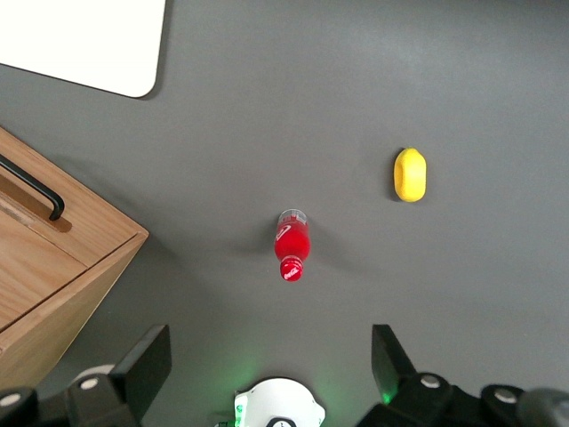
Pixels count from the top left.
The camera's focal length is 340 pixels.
Q1. In terms of distance from the camera, does the surface at (470, 350) exceed the surface at (59, 44)?
A1. Yes.

Q2. the camera and the surface at (174, 274) less than 300 mm apart?
A2. No.

Q3. Need depth of the surface at (398, 148) from the camera. I need it in millimetres. Just the number.
A3. 561

Q4. Please tell me the depth of the surface at (46, 118) as seen from the camera. I need it in millimetres. Just the number.
A4. 548

Q5. Give me the range from the camera to the surface at (275, 166). I need it in millimetres. Just the number.
A5. 570

Q6. camera to the surface at (170, 202) distance pls
I need it in millimetres. Just the number.
A6. 589

Q7. Using depth, how far is the surface at (174, 274) from the surface at (170, 202)? I need it in millimetres. Just the number.
A7. 137

